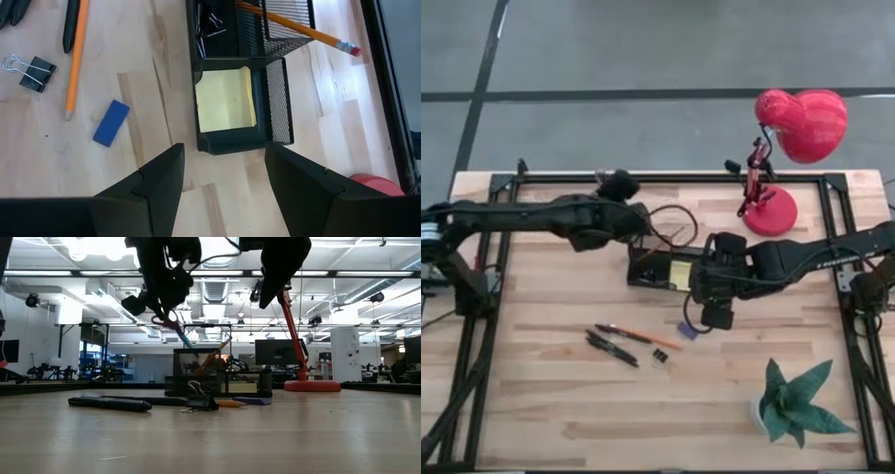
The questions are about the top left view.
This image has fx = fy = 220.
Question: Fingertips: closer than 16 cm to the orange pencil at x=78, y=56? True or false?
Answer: false

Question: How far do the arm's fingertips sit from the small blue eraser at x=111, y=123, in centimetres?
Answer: 17.5 cm

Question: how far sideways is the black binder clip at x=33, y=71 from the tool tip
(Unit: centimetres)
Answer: 19.2 cm left

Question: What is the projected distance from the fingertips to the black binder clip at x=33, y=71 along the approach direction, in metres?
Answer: 0.124 m

